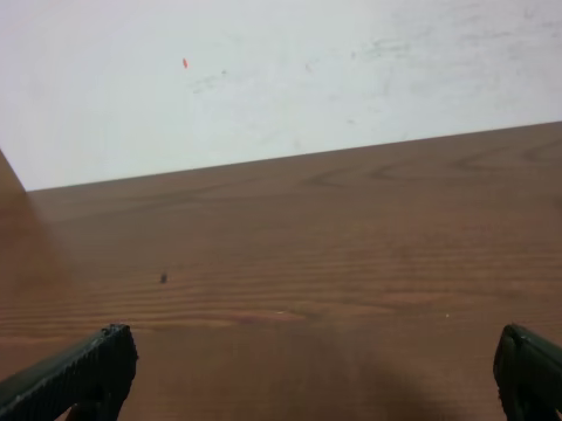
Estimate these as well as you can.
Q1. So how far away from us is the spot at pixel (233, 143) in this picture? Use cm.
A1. 61.4

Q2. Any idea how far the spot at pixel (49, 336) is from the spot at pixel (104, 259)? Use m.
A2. 0.114

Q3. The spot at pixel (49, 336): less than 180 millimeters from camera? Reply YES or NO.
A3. NO

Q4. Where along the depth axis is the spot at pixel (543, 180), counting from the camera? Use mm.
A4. 428

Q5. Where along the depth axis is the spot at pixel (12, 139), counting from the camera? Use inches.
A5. 25.2

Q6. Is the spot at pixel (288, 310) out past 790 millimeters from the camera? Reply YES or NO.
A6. NO

